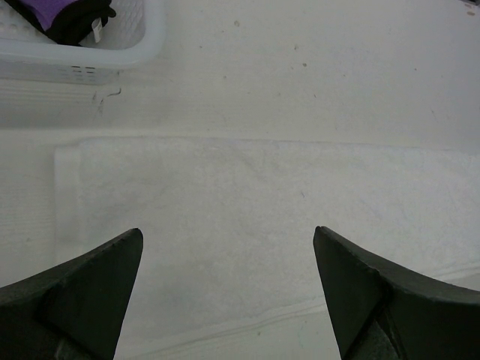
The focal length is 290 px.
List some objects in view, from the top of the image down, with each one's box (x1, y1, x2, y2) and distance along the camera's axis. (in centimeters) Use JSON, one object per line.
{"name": "white plastic basket", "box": [0, 0, 166, 85], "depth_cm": 23.0}
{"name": "white towel", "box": [56, 138, 480, 356], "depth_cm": 31.2}

